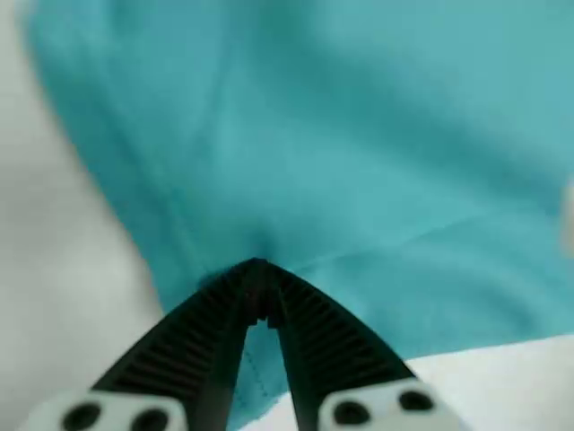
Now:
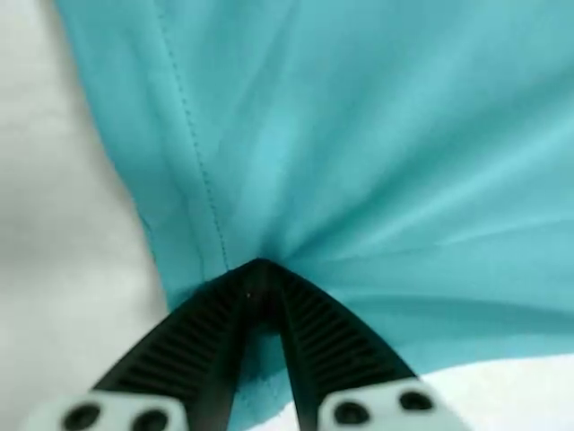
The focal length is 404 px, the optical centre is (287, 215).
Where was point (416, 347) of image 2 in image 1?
hidden
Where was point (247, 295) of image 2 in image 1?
on the gripper
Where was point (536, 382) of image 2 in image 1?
[475, 366]
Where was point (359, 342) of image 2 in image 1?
on the gripper
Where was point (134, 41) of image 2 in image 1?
[126, 148]
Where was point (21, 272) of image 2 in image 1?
[62, 314]
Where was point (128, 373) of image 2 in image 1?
on the gripper
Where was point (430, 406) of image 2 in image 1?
on the gripper
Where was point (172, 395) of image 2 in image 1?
on the gripper
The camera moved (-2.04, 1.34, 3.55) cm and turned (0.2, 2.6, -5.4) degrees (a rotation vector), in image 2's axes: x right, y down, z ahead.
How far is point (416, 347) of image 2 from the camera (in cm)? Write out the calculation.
Same point in image 1: hidden, so can't triangulate
Estimated depth ≈ 13.8 cm
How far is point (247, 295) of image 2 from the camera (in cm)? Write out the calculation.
Same point in image 1: it moves with the camera, so can't triangulate
Estimated depth ≈ 11.4 cm
